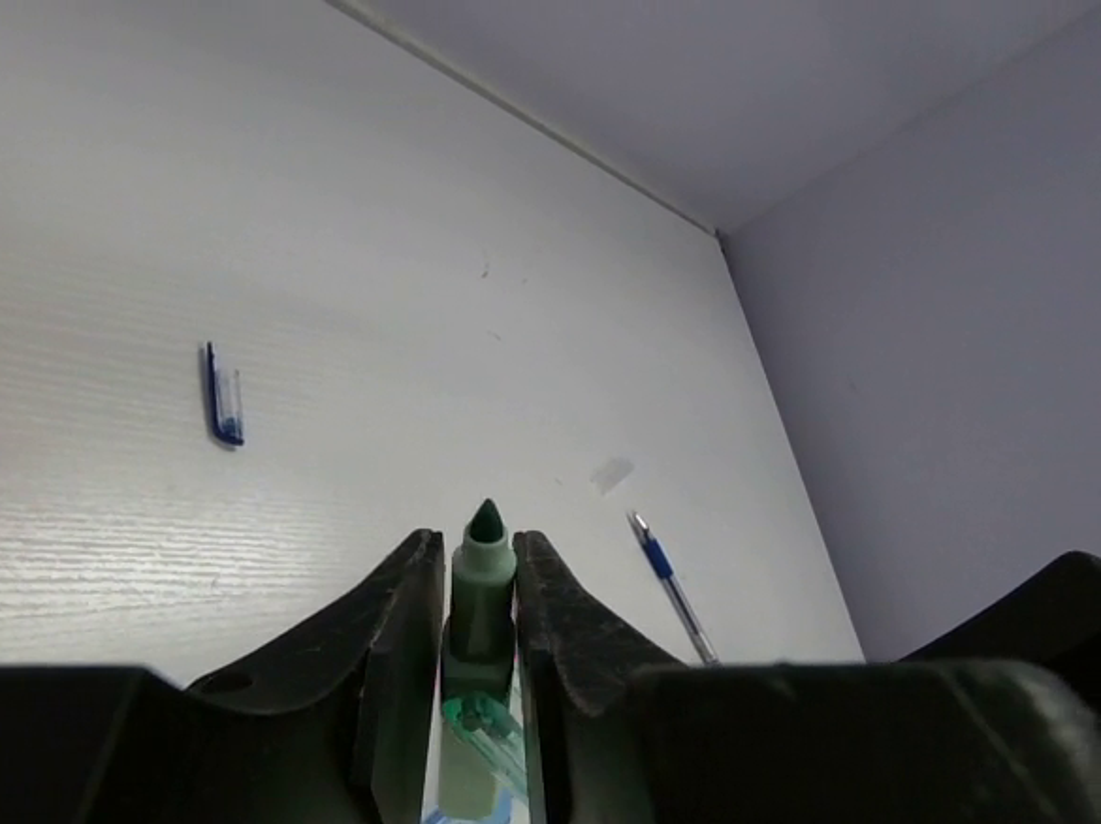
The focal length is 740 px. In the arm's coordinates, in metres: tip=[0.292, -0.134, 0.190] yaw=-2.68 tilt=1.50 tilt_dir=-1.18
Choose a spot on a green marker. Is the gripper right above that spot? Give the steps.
Green marker: pixel (482, 574)
Spot straight below the gripper: (144, 713)
Gap right in the image: about -0.015 m, ignoring height (the point only appears right of the landing spot because of the viewpoint)
Gap up in the image: about -0.018 m, ignoring height (the point only appears above the landing spot because of the viewpoint)
Image right, in the arm's axes = (cos(yaw), sin(yaw)) = (cos(-2.68), sin(-2.68)) = (-0.895, -0.445)
Image up, in the arm's axes = (-sin(yaw), cos(yaw)) = (0.445, -0.895)
Move = gap right * image right + gap up * image up = -0.015 * (-0.895, -0.445) + (-0.018) * (0.445, -0.895) = (0.005, 0.023) m
Target = tip + move = (0.292, -0.134) + (0.005, 0.023) = (0.297, -0.111) m
Distance to move = sqrt(0.005^2 + 0.023^2) = 0.024 m
Lined up (within 0.02 m)? 0.024 >= 0.02, so no
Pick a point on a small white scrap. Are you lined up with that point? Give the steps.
Small white scrap: pixel (610, 475)
Spot straight below the gripper: (144, 713)
Gap right in the image: about 0.278 m
Gap up in the image: about 0.216 m
Image right, in the arm's axes = (cos(yaw), sin(yaw)) = (cos(-2.68), sin(-2.68)) = (-0.895, -0.445)
Image up, in the arm's axes = (-sin(yaw), cos(yaw)) = (0.445, -0.895)
Move = gap right * image right + gap up * image up = 0.278 * (-0.895, -0.445) + 0.216 * (0.445, -0.895) = (-0.153, -0.317) m
Target = tip + move = (0.292, -0.134) + (-0.153, -0.317) = (0.139, -0.451) m
Distance to move = sqrt((-0.153)^2 + (-0.317)^2) = 0.352 m
Lined up (within 0.02 m)? 0.352 >= 0.02, so no
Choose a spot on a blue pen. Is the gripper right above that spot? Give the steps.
Blue pen: pixel (672, 582)
Spot straight below the gripper: (144, 713)
Gap right in the image: about 0.338 m
Gap up in the image: about 0.149 m
Image right, in the arm's axes = (cos(yaw), sin(yaw)) = (cos(-2.68), sin(-2.68)) = (-0.895, -0.445)
Image up, in the arm's axes = (-sin(yaw), cos(yaw)) = (0.445, -0.895)
Move = gap right * image right + gap up * image up = 0.338 * (-0.895, -0.445) + 0.149 * (0.445, -0.895) = (-0.236, -0.284) m
Target = tip + move = (0.292, -0.134) + (-0.236, -0.284) = (0.056, -0.418) m
Distance to move = sqrt((-0.236)^2 + (-0.284)^2) = 0.369 m
Lined up (within 0.02 m)? 0.369 >= 0.02, so no
